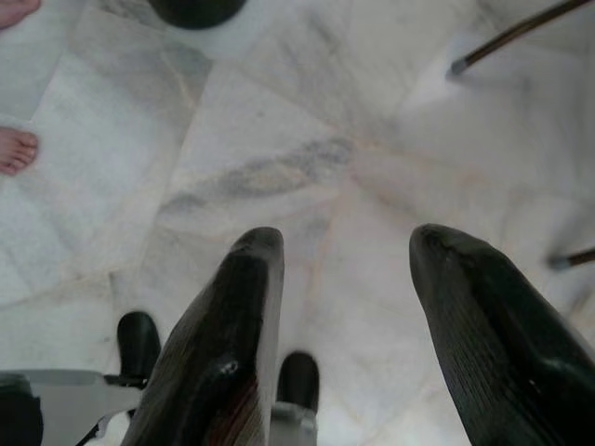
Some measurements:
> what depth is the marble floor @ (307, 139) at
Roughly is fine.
28 inches
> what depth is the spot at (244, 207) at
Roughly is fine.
28 inches
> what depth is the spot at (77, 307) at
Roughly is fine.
27 inches
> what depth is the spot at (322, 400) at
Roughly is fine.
26 inches
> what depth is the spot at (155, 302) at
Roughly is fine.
27 inches
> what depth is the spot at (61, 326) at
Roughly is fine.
27 inches
